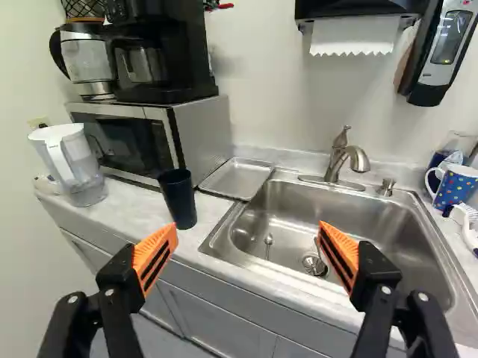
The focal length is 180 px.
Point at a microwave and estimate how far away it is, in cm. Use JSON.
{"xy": [126, 142], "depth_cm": 62.8}
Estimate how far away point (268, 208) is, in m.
0.828
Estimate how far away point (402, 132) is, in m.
0.663
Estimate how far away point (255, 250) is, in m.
0.708
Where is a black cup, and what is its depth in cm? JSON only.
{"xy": [178, 198], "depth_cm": 47.5}
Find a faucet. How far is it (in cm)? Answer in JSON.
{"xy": [341, 157], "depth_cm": 62.2}
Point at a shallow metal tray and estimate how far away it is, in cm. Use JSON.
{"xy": [237, 180], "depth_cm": 78.0}
